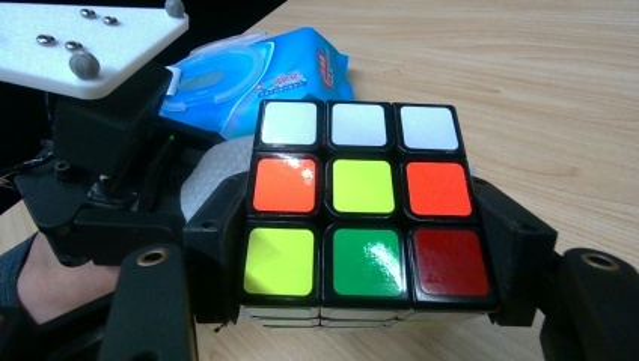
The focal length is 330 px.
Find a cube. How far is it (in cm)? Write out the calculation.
Pixel: (360, 202)
Opposite edges: (248, 212), (480, 219)
Span in the image = √((480 - 248)² + (219 - 212)²) = 232 px
Real span ≈ 5.7 cm
Depth = focal length · real span / span in the image = 330 · 5.7 / 232 = 8.1 cm
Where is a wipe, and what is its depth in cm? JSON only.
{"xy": [207, 176], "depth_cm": 14.2}
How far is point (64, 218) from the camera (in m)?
0.11
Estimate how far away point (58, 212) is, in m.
0.12
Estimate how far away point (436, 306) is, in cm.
7.1
